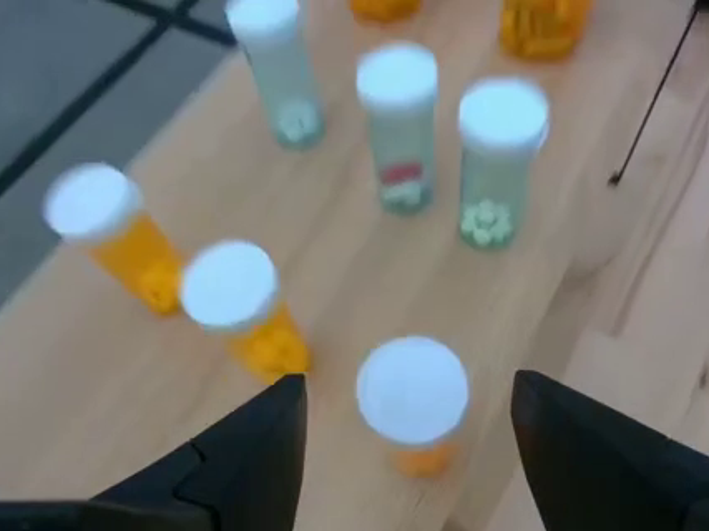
- end-effector offset to the small orange bottle: 0.2 cm right, 1.0 cm down, 1.5 cm forward
